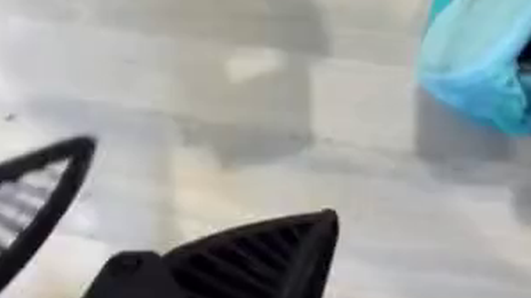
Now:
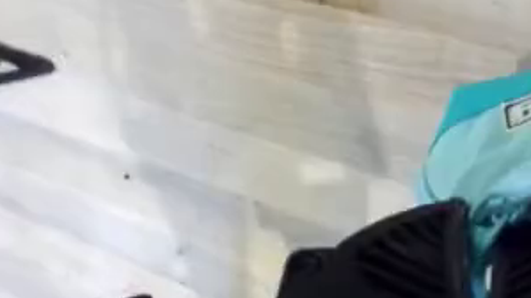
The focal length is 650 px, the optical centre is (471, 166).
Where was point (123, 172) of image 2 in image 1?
[5, 113]
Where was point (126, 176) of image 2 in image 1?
[10, 117]
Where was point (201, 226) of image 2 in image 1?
[110, 158]
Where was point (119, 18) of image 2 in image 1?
out of view
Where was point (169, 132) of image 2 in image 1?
[62, 50]
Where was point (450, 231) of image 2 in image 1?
on the gripper
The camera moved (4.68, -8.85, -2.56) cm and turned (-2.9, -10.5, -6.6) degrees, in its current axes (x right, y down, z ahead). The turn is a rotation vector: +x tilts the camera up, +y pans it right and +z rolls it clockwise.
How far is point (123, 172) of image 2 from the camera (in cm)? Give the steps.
In image 1: (5, 113)
Lens distortion: small
With the camera's turn undone = (5, 113) rotated by (2.9, 10.5, 6.6) degrees = (173, 45)
Disparity in y = 45 − 172 = -127 px
Pixels from centre = 45 − 166 = -121 px
Depth = (focal length × move down − pixels from centre × move ahead) / disparity = (650 × (-8.85) − (-121) × (-2.56)) / (-127) = (-5752.5 − 309.76) / (-127) = -6062.26 / (-127) = 47.7 cm
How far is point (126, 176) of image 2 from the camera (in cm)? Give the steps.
In image 1: (10, 117)
Lens distortion: small
With the camera's turn undone = (10, 117) rotated by (2.9, 10.5, 6.6) degrees = (177, 49)
Disparity in y = 49 − 176 = -127 px
Pixels from centre = 49 − 166 = -117 px
Depth = (focal length × move down − pixels from centre × move ahead) / disparity = (650 × (-8.85) − (-117) × (-2.56)) / (-127) = (-5752.5 − 299.52) / (-127) = -6052.02 / (-127) = 47.7 cm
